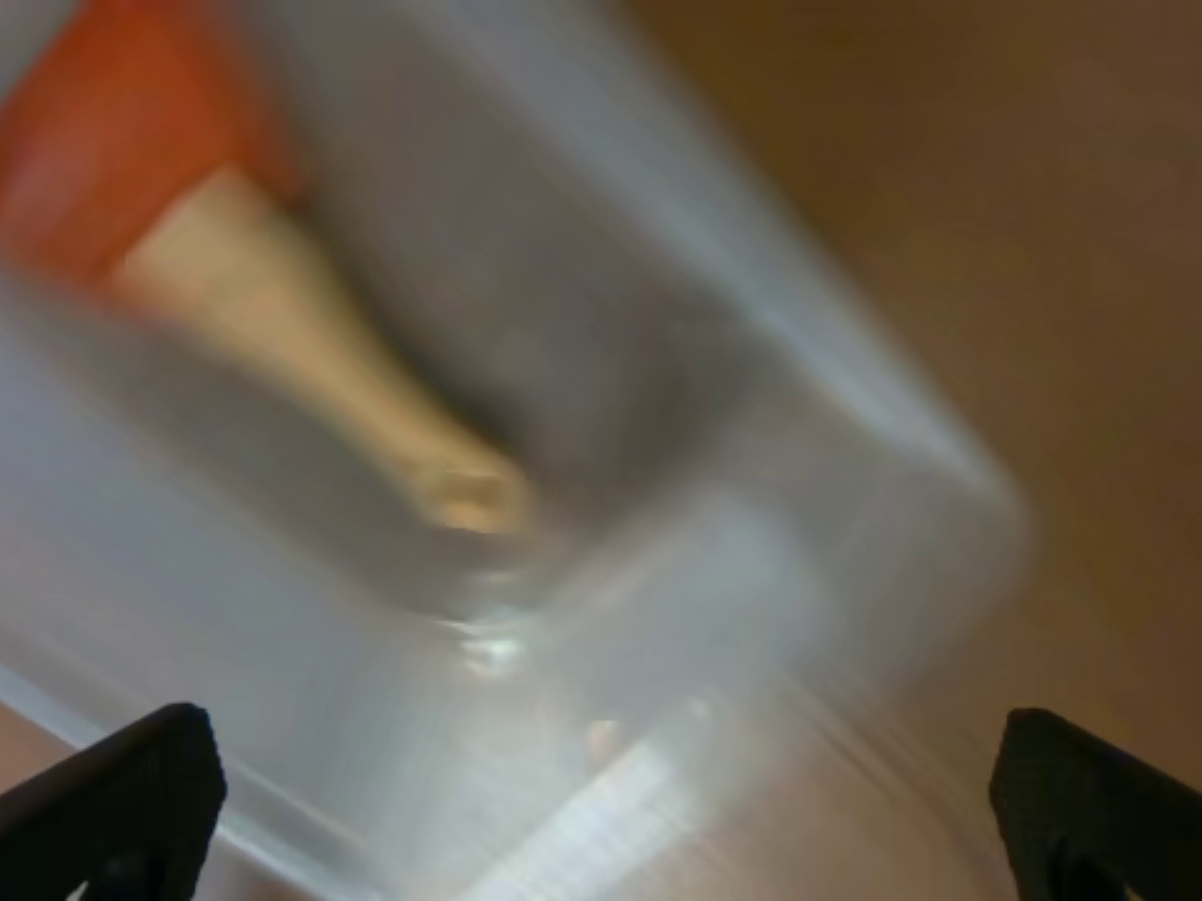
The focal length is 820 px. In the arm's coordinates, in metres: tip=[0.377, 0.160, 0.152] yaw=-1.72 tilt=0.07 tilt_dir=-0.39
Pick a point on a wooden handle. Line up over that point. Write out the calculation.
Wooden handle: at (224, 266)
Where the gripper would land: (593, 369)
Offset right in the picture ≈ -0.102 m
Offset up in the picture ≈ 0.034 m
Picture right, in the arm's axes = (cos(yaw), sin(yaw)) = (cos(-1.72), sin(-1.72)) = (-0.149, -0.989)
Picture up, in the arm's axes = (-sin(yaw), cos(yaw)) = (0.989, -0.149)
Move = offset right × picture right + offset up × picture up = -0.102 × (-0.149, -0.989) + 0.034 × (0.989, -0.149) = (0.049, 0.096) m
Target = tip + move = (0.377, 0.160) + (0.049, 0.096) = (0.426, 0.256) m
Length of the move = √(0.049² + 0.096²) = 0.108 m
Lined up already (within 0.02 m)? 0.108 ≥ 0.02, so no
